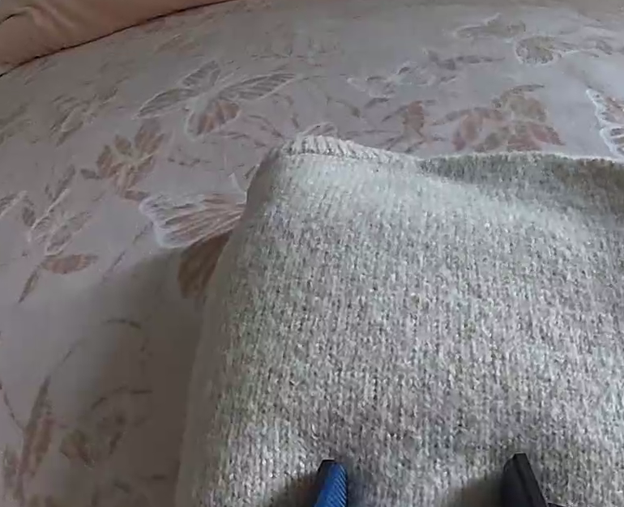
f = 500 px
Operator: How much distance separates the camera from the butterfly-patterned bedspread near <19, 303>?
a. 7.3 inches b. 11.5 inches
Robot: b
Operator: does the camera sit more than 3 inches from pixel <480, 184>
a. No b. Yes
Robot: b
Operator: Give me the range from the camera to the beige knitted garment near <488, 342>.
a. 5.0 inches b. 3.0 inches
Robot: a
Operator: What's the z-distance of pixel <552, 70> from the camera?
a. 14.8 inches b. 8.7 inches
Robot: a
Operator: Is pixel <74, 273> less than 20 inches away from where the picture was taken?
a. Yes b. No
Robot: a
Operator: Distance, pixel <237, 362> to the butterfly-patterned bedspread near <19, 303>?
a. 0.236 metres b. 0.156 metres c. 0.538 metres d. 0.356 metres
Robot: a
